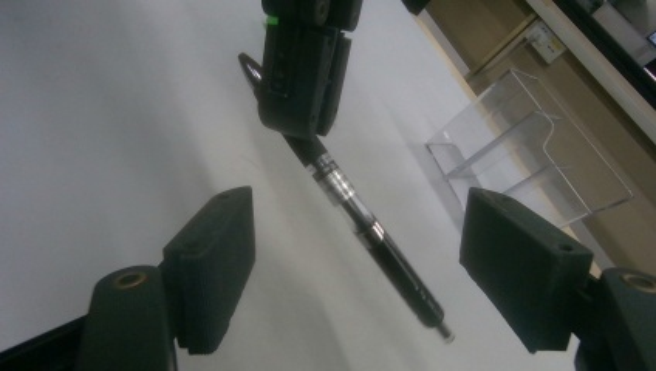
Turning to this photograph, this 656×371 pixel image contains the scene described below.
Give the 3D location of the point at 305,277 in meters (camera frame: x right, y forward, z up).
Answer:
(-0.012, 0.188, -0.052)

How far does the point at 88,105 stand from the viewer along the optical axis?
6.91 inches

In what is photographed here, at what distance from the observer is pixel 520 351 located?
24.8cm

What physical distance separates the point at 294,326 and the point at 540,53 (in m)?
1.717

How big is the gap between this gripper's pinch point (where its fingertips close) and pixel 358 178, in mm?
147

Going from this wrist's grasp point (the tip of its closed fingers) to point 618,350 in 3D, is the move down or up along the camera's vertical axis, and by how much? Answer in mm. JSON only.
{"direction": "down", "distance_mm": 20}

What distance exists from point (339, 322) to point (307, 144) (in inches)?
4.14

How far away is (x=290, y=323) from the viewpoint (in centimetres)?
17.0

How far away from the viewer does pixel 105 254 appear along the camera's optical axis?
5.66 inches

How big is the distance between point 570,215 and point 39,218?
1.032 ft

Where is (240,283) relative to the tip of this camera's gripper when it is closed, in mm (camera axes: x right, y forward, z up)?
(-31, -27, -19)

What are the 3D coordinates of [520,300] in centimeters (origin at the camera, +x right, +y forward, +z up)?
(4.4, 7.7, -2.6)

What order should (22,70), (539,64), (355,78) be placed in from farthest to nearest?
(539,64), (355,78), (22,70)

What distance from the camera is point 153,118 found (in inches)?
7.56

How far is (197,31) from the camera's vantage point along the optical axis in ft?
0.825

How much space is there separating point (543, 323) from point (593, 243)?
1.827m

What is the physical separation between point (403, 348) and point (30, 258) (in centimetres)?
18.6

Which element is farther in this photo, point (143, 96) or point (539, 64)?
point (539, 64)

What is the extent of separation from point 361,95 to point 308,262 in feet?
0.631

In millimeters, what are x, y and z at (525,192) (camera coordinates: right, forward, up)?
(157, 266, -6)

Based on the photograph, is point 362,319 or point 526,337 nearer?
point 526,337

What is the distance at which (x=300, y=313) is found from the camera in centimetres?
17.6

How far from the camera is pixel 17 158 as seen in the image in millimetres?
146

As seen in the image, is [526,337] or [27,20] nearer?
[526,337]

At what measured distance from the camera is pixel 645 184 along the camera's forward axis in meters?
1.303

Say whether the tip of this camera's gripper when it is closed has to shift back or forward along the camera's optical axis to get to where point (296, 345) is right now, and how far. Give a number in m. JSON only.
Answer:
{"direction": "forward", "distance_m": 0.053}

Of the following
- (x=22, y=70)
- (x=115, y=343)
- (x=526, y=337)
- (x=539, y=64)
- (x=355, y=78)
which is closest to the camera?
(x=115, y=343)
